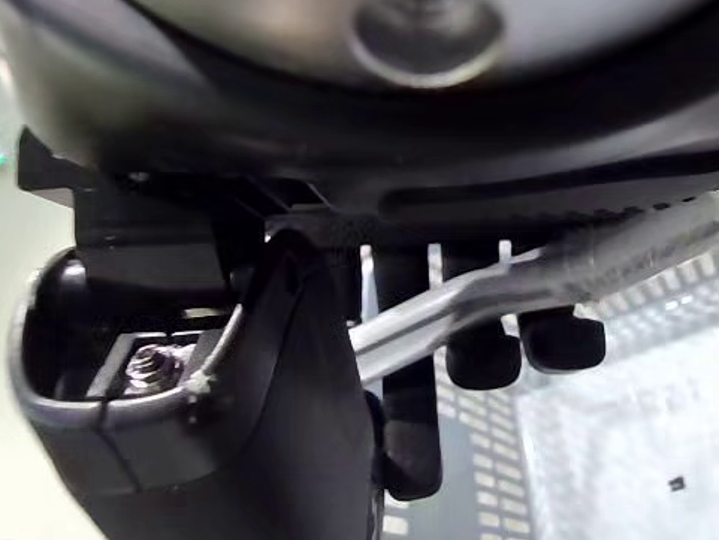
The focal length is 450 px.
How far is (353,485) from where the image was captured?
0.076m

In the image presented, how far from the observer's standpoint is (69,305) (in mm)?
62

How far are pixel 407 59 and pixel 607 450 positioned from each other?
0.376 m

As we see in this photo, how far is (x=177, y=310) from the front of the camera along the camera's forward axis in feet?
0.203

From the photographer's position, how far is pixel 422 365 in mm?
123

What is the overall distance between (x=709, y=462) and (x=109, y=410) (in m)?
0.369

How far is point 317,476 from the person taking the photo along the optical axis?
6.5 cm

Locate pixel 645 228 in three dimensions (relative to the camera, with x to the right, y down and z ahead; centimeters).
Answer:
(5.7, -0.8, 8.7)

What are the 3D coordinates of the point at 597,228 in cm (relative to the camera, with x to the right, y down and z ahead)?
(4.9, -0.9, 9.0)

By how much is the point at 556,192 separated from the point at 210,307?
0.049 meters

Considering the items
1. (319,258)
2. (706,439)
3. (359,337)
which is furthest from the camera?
(706,439)

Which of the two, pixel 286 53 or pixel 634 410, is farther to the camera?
pixel 634 410

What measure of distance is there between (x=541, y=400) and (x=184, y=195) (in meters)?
0.387

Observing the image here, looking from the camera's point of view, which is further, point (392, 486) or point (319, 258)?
point (392, 486)

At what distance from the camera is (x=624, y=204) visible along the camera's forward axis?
6.5 centimetres

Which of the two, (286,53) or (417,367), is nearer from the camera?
(286,53)

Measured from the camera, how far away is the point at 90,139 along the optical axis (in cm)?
5.4

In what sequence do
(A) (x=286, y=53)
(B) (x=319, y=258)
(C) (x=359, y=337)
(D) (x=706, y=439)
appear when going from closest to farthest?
(A) (x=286, y=53) → (B) (x=319, y=258) → (C) (x=359, y=337) → (D) (x=706, y=439)

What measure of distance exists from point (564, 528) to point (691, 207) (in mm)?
325

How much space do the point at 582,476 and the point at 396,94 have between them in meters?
0.376

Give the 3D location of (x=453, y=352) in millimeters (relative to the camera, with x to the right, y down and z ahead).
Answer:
(27, 24, 126)

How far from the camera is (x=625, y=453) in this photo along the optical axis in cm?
32.0

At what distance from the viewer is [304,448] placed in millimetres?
62
